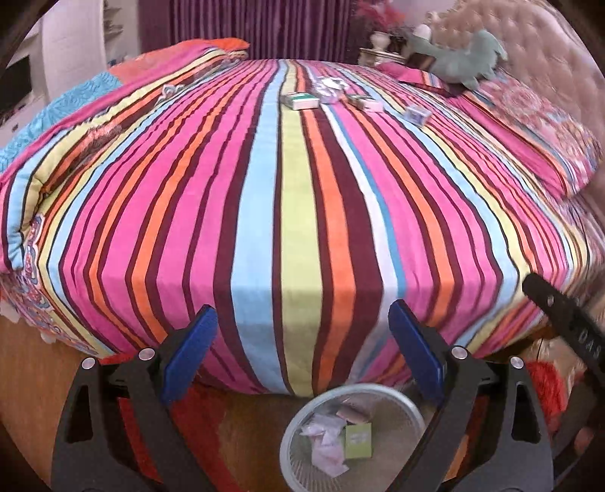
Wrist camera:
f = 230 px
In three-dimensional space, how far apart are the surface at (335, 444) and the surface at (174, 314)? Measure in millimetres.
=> 435
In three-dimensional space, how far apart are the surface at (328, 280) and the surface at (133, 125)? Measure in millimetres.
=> 535
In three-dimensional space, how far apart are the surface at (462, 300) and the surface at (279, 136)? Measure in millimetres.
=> 298
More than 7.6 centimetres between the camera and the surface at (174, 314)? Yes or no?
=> Yes.
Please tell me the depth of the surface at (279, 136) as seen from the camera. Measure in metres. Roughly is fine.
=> 0.30
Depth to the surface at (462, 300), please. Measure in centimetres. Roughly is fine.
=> 18
